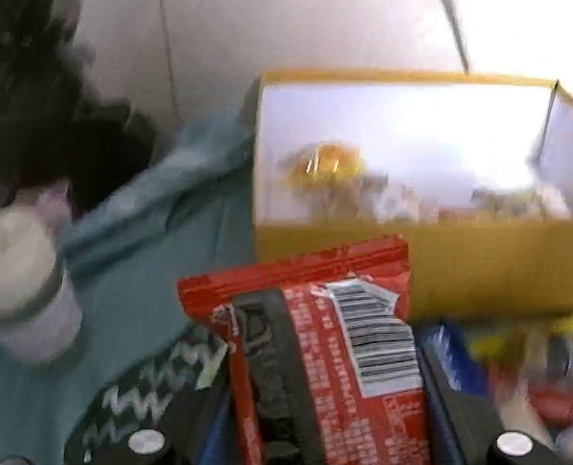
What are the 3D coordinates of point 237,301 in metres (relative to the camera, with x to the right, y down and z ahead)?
(-0.012, 0.016, 0.111)

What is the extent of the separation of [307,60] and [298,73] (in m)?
0.030

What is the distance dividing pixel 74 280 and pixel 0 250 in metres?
0.126

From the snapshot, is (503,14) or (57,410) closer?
(57,410)

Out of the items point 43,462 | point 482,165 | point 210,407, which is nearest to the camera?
point 210,407

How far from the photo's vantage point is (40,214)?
0.434 metres

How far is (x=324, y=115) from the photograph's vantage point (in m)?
0.458

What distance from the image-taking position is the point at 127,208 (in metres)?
0.391

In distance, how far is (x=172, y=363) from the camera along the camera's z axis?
0.329 m

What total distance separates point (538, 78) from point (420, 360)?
17.61 inches

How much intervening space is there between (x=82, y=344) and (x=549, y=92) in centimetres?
51.4

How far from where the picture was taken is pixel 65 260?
0.376m

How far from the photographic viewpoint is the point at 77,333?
323 mm

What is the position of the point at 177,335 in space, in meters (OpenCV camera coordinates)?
(-0.085, 0.079, 0.347)

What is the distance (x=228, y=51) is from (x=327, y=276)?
381 millimetres

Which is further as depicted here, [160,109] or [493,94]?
[160,109]

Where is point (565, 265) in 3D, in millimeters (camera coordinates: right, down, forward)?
(200, 23, 293)

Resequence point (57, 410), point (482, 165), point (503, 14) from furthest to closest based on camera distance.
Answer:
point (482, 165), point (503, 14), point (57, 410)

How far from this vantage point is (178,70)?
0.452 meters

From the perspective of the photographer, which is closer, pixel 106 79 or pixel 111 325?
pixel 111 325

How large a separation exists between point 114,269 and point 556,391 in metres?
0.369

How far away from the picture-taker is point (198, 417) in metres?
0.087

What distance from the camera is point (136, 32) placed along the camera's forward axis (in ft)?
1.378
